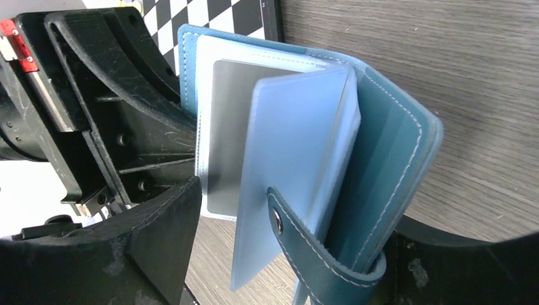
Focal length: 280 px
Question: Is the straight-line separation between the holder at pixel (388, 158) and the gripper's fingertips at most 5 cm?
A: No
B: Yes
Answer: A

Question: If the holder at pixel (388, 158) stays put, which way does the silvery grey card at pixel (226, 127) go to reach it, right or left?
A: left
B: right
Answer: B

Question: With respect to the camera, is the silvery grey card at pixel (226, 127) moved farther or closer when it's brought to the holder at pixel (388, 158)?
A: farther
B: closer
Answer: B

